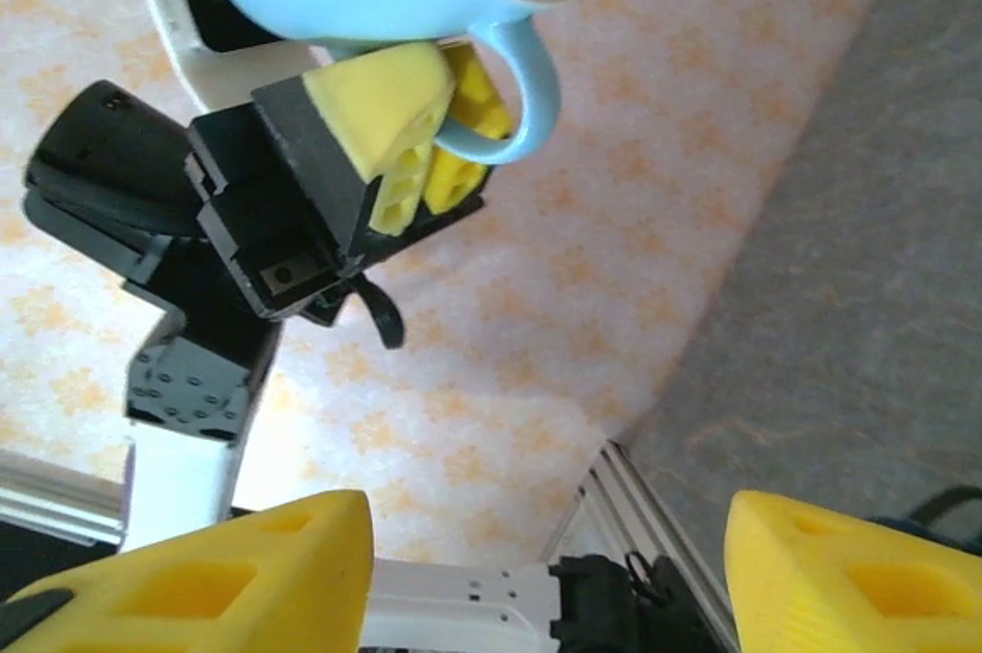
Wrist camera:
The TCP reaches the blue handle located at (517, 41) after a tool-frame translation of 1cm left, 5cm up and 10cm forward.
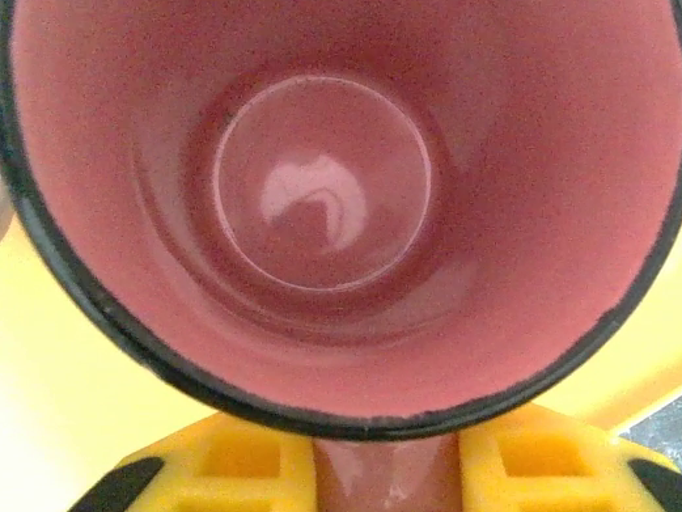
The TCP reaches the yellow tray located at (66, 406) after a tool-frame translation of 10cm left, 5cm down and 5cm forward.
